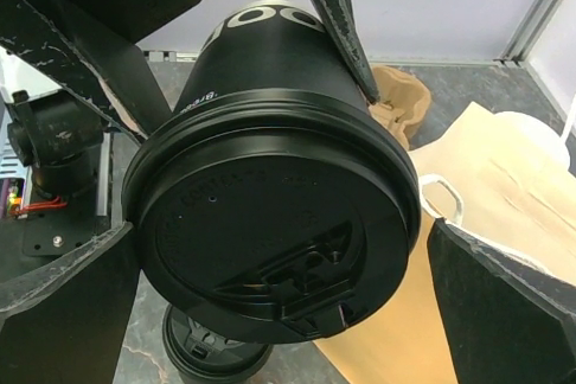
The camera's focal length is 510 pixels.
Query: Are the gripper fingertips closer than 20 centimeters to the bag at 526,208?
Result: No.
